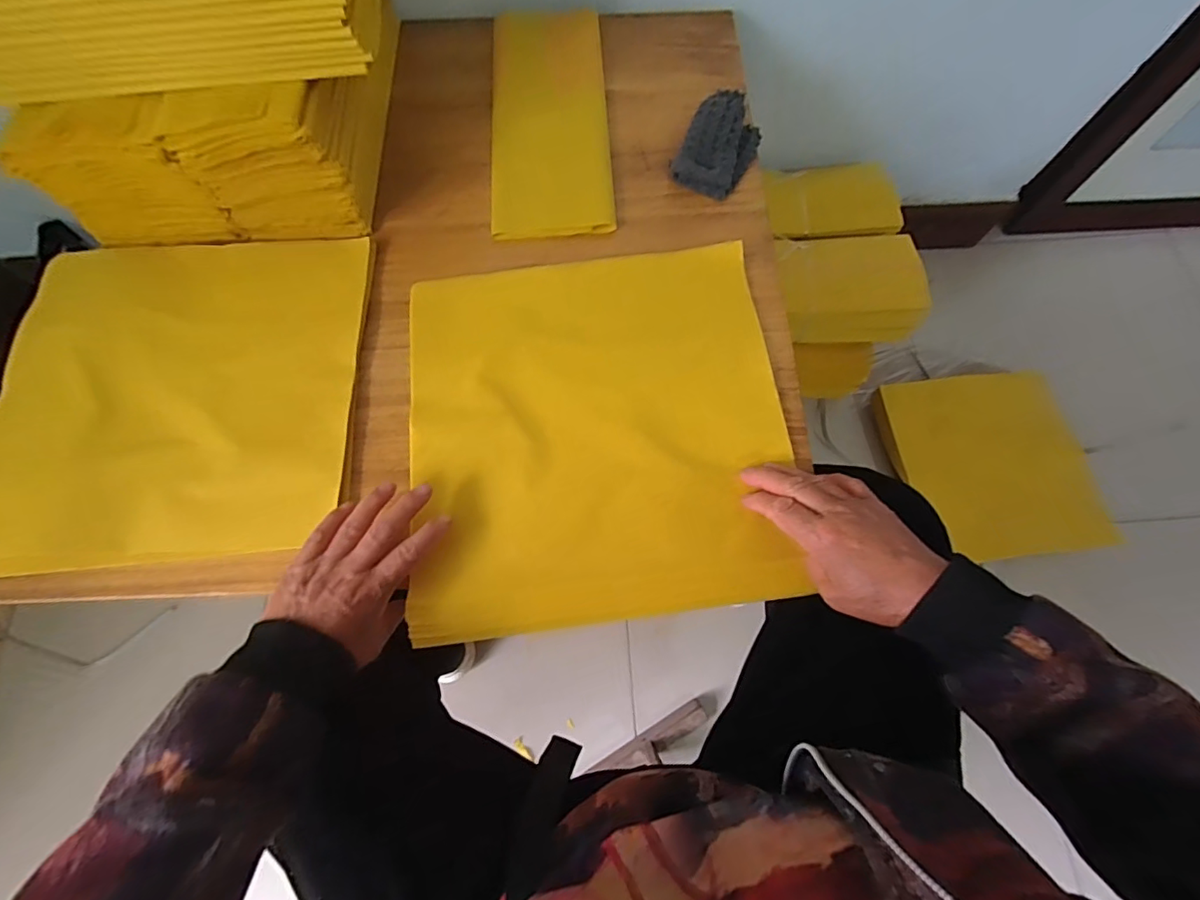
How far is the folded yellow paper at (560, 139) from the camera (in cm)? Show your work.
Edges: (547, 13), (551, 238)
Real size ≈ 24.2 cm
Apparent size = sqrt((551 - 547)^2 + (238 - 13)^2) = 225 px
Focal length ≈ 510 px
Distance = focal length * real size / apparent size = 510 * 24.2 / 225 = 54.9 cm
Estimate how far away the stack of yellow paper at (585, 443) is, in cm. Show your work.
Edges: (408, 467), (783, 416)
Real size ≈ 32.2 cm
Apparent size = sqrt((783 - 408)^2 + (467 - 416)^2) = 378 px
Distance = focal length * real size / apparent size = 510 * 32.2 / 378 = 43.4 cm
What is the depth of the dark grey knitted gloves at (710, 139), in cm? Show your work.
Edges: (743, 92), (696, 192)
Real size ≈ 11.4 cm
Apparent size = sqrt((743 - 696)^2 + (192 - 92)^2) = 110 px
Distance = focal length * real size / apparent size = 510 * 11.4 / 110 = 52.9 cm
